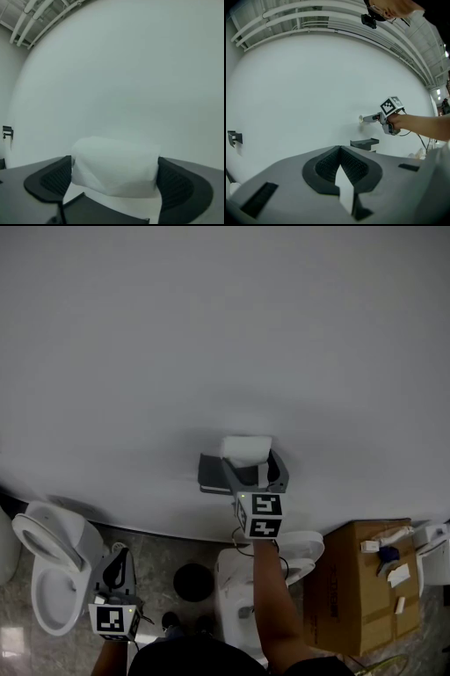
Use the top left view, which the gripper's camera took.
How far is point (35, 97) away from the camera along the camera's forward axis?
43.1cm

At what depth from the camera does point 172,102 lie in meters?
0.158

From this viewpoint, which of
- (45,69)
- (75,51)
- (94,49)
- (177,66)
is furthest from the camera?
(45,69)

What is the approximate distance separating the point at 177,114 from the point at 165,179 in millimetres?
130

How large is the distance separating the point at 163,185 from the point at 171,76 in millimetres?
195

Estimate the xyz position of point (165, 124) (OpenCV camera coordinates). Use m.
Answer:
(0.101, 0.024, 0.155)

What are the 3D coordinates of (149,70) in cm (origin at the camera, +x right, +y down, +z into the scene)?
(8.6, -9.5, 19.0)

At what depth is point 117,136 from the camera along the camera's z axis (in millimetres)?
188

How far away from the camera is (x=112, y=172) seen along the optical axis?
0.081 meters

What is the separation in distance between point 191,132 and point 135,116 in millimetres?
113

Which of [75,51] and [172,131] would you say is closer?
[172,131]

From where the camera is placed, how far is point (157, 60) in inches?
7.38

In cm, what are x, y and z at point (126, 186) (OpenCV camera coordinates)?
(1.4, 7.3, 7.3)

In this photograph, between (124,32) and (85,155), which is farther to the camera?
(124,32)

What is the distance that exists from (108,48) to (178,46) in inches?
8.05

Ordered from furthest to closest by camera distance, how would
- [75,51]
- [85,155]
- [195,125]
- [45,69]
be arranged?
1. [45,69]
2. [75,51]
3. [195,125]
4. [85,155]

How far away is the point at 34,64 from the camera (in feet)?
2.240

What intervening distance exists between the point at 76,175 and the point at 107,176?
3.5 cm

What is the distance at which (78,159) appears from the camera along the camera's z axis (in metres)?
0.090

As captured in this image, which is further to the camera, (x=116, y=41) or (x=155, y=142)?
(x=116, y=41)

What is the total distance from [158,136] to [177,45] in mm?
233

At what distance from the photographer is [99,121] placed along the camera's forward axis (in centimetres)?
21.4

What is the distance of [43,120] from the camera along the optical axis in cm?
33.2
